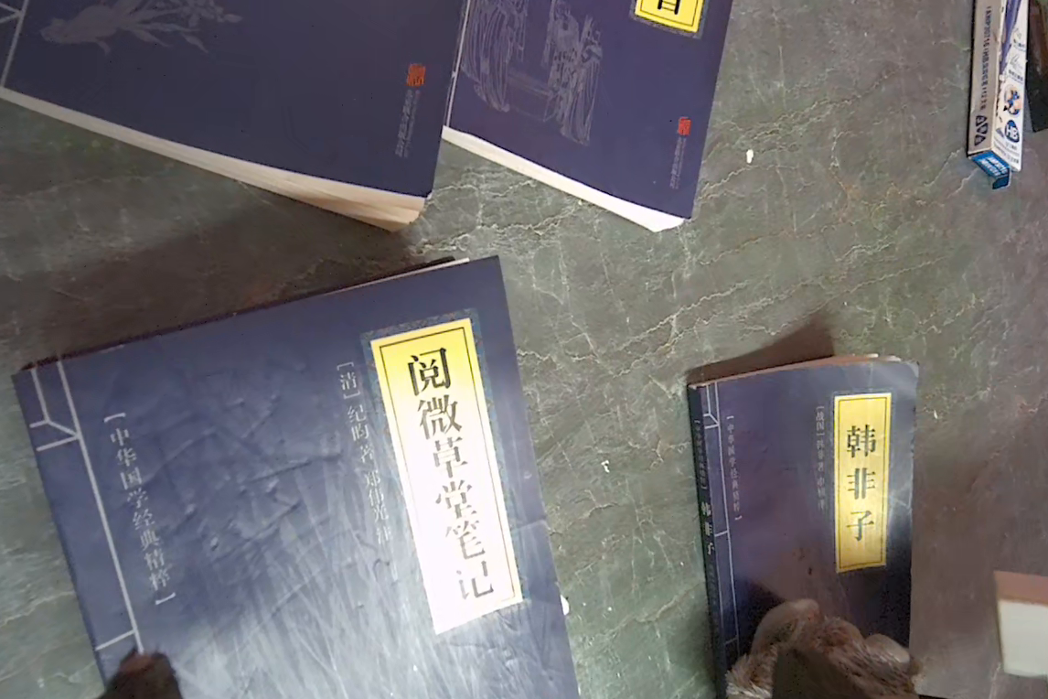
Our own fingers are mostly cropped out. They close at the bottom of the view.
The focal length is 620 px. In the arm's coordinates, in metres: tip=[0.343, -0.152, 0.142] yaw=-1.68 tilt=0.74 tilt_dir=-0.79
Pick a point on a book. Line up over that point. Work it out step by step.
Book: pixel (286, 458)
Where the gripper would land: (317, 547)
Gap right in the image ~ -0.010 m
Gap up in the image ~ 0.023 m
Image right, in the arm's axes = (cos(yaw), sin(yaw)) = (cos(-1.68), sin(-1.68)) = (-0.109, -0.994)
Image up, in the arm's axes = (-sin(yaw), cos(yaw)) = (0.994, -0.109)
Move = gap right * image right + gap up * image up = -0.010 * (-0.109, -0.994) + 0.023 * (0.994, -0.109) = (0.024, 0.007) m
Target = tip + move = (0.343, -0.152) + (0.024, 0.007) = (0.367, -0.145) m
Distance to move = sqrt(0.024**2 + 0.007**2) = 0.025 m
Lined up before the move (within 0.02 m)? 0.025 >= 0.02, so no
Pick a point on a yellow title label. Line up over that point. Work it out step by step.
Yellow title label: pixel (426, 363)
Where the gripper would land: (317, 547)
Gap right in the image ~ 0.028 m
Gap up in the image ~ 0.048 m
Image right, in the arm's axes = (cos(yaw), sin(yaw)) = (cos(-1.68), sin(-1.68)) = (-0.109, -0.994)
Image up, in the arm's axes = (-sin(yaw), cos(yaw)) = (0.994, -0.109)
Move = gap right * image right + gap up * image up = 0.028 * (-0.109, -0.994) + 0.048 * (0.994, -0.109) = (0.045, -0.033) m
Target = tip + move = (0.343, -0.152) + (0.045, -0.033) = (0.388, -0.185) m
Distance to move = sqrt(0.045**2 + (-0.033)**2) = 0.056 m
Lined up before the move (within 0.02 m)? 0.056 >= 0.02, so no
